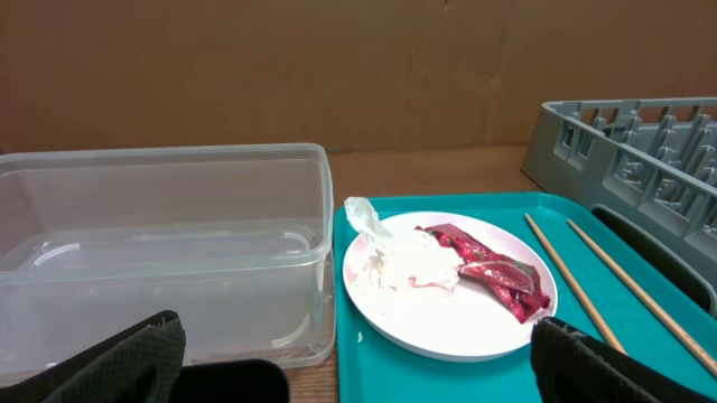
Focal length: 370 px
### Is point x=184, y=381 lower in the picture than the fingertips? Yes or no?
Yes.

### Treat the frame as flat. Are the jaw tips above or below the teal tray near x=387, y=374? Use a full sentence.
The jaw tips appear above the teal tray near x=387, y=374 in the frame.

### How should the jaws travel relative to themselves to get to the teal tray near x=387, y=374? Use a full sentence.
To bring the fingertips to the teal tray near x=387, y=374, the gripper must move 0.8 inches right, 6.1 inches down and 4.3 inches forward.

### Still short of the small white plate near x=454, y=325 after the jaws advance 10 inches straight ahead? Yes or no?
No.

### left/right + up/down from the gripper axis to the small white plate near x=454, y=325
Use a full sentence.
To center the small white plate near x=454, y=325 on the tool axis, the gripper moves 3.0 inches right and 5.8 inches down.

